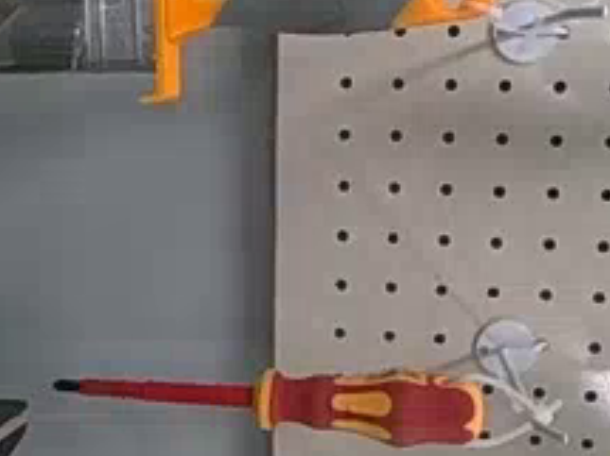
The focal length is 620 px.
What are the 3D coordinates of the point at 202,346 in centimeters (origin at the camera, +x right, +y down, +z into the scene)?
(-6.7, 7.9, 41.5)

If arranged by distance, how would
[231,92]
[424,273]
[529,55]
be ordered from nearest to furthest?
1. [529,55]
2. [424,273]
3. [231,92]

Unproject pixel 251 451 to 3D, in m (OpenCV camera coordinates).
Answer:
(-0.036, 0.151, 0.424)

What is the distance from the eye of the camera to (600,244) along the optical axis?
0.339 meters

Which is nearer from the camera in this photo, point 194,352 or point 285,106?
point 285,106

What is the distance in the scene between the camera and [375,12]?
245 millimetres

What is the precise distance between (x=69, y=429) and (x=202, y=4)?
323 millimetres

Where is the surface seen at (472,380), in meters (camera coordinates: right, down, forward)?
(0.073, 0.067, 0.271)

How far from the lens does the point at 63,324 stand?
428mm

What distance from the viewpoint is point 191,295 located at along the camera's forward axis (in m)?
0.409

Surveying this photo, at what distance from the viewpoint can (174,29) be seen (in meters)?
0.266

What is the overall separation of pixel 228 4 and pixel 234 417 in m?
0.277

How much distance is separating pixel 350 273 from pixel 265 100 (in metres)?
0.118

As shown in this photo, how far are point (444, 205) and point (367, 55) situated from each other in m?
0.095

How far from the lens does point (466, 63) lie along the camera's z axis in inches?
12.98

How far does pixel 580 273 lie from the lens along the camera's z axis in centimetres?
34.0

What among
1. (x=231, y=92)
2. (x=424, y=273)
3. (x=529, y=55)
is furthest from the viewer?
(x=231, y=92)

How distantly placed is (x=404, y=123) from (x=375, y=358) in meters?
0.139

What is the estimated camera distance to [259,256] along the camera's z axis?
39.8 centimetres

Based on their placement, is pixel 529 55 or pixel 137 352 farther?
pixel 137 352

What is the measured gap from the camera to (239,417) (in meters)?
0.421

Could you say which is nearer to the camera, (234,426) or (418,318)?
(418,318)

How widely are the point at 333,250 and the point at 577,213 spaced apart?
13.7 centimetres
